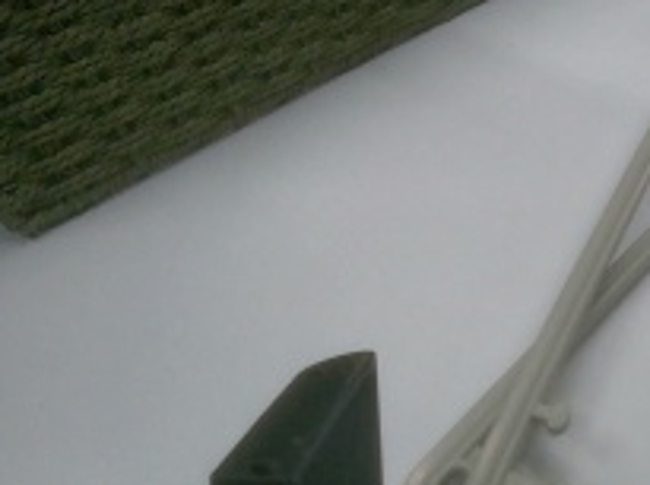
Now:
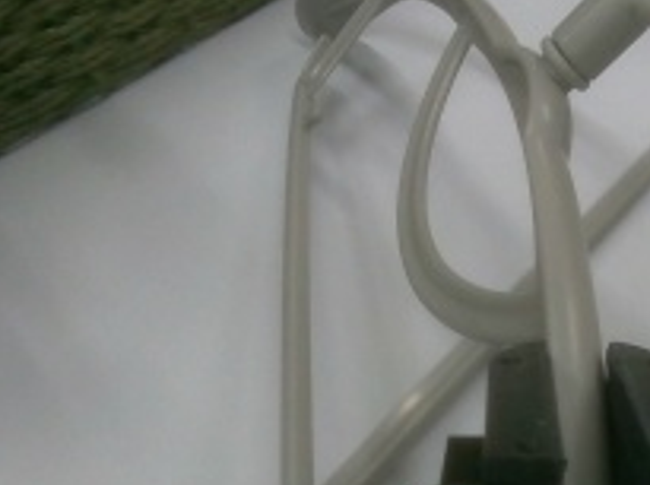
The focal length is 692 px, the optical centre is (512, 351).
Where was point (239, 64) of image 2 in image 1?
[356, 95]
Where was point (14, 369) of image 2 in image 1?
[174, 329]
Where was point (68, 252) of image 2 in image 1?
[216, 238]
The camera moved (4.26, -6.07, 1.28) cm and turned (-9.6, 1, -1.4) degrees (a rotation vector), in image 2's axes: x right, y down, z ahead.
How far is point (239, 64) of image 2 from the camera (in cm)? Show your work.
Same point in image 1: (356, 95)
Lens distortion: small
Corrected for the turn = (356, 95) rotated by (9.6, -1, 1.4) degrees = (338, -53)
Parallax in y = -53 - 64 = -117 px
Pixels from centre = -53 - 351 = -404 px
Depth = (focal length × move down - pixels from centre × move ahead) / parallax = (692 × (-6.07) - (-404) × 1.28) / (-117) = (-4200.44 - (-517.12)) / (-117) = -3683.32 / (-117) = 31.5 cm
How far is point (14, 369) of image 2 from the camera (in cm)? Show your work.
Same point in image 1: (174, 329)
Lens distortion: small
Corrected for the turn = (174, 329) rotated by (9.6, -1, 1.4) degrees = (154, 202)
Parallax in y = 202 - 369 = -167 px
Pixels from centre = 202 - 351 = -149 px
Depth = (focal length × move down - pixels from centre × move ahead) / parallax = (692 × (-6.07) - (-149) × 1.28) / (-167) = (-4200.44 - (-190.72)) / (-167) = -4009.72 / (-167) = 24.0 cm
